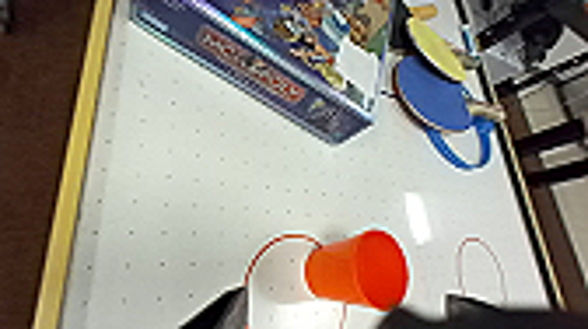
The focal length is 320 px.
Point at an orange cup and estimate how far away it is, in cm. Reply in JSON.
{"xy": [355, 267], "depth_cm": 27.1}
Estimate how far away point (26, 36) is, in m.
0.983
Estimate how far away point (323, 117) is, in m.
0.374
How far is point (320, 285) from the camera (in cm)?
31.7
